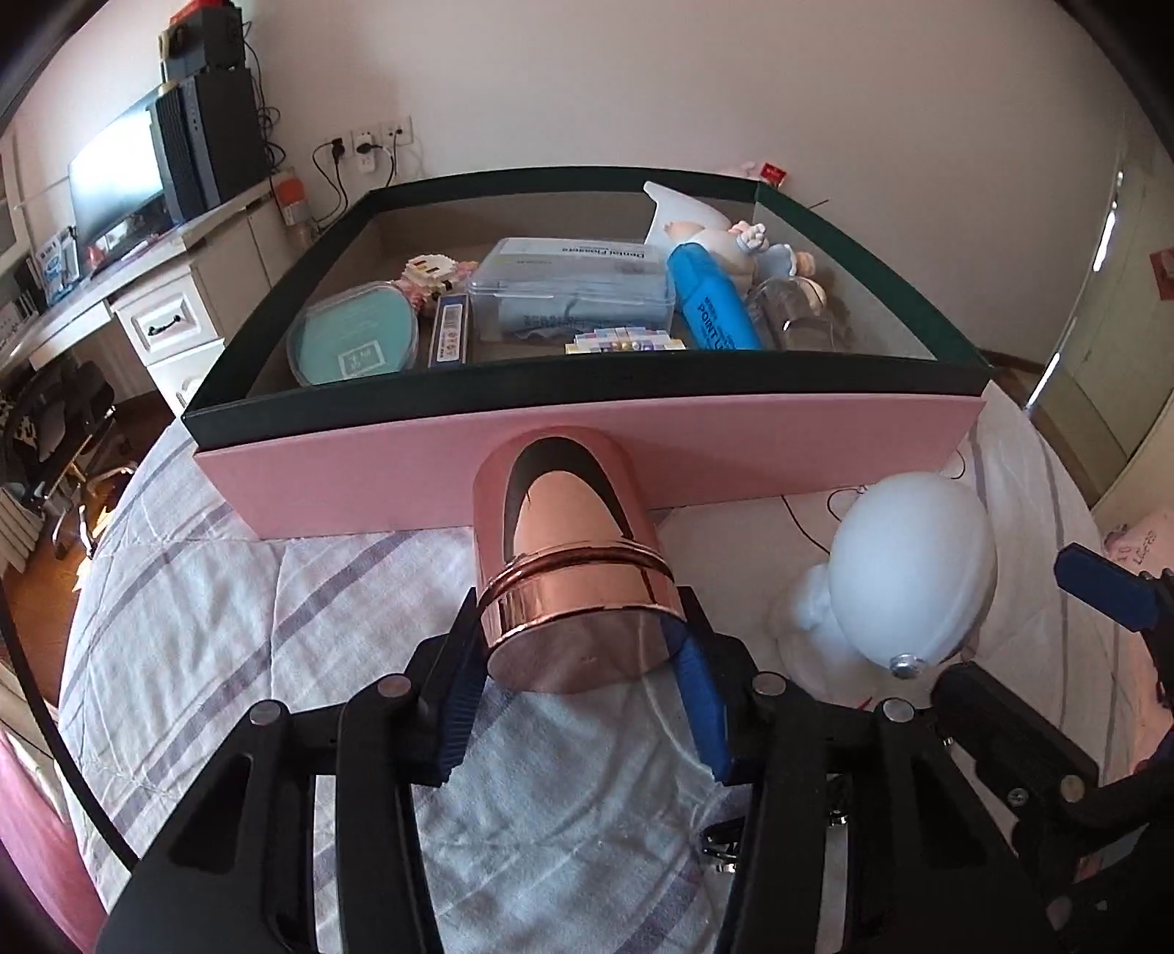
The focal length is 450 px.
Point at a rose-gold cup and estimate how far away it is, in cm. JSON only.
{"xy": [580, 607], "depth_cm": 8.4}
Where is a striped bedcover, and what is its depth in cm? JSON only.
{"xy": [560, 839], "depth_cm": 8.2}
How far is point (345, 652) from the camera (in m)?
0.111
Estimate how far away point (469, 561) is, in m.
0.132
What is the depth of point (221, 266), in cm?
66.4
